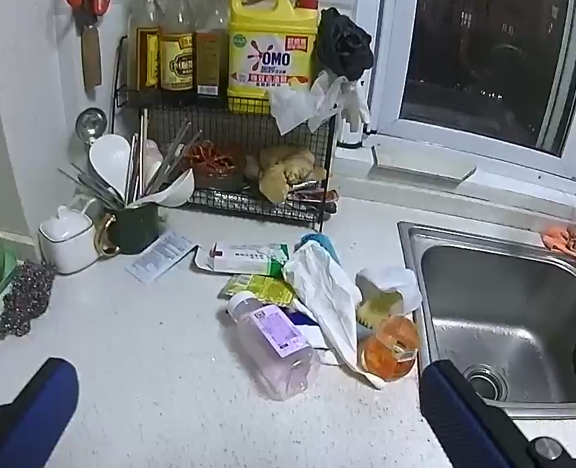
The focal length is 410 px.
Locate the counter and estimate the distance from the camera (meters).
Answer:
[141,393], 0.391 meters

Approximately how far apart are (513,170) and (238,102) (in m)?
0.62

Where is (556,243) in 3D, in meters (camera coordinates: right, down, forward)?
(0.579, 0.017, 0.720)

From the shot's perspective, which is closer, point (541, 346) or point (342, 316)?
point (342, 316)

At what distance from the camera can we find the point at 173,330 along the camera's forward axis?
47.2cm

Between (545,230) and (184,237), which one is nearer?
(184,237)

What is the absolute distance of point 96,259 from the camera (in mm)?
548

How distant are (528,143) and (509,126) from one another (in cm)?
7.4

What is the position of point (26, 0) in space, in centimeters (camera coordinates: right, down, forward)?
(-34.0, -31.9, 38.4)

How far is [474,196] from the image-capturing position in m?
0.76

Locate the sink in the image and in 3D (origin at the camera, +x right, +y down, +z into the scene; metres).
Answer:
(504,321), at (0.479, 0.186, 0.774)

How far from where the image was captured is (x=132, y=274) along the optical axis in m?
0.55

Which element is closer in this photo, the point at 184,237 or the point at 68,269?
the point at 68,269

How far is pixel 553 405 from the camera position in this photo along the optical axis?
40.8 cm

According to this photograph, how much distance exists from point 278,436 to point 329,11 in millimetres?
591

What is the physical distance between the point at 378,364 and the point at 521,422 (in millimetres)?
209

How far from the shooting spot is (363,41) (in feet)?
1.82

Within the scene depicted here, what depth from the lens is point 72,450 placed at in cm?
31.7

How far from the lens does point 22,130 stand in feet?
1.49
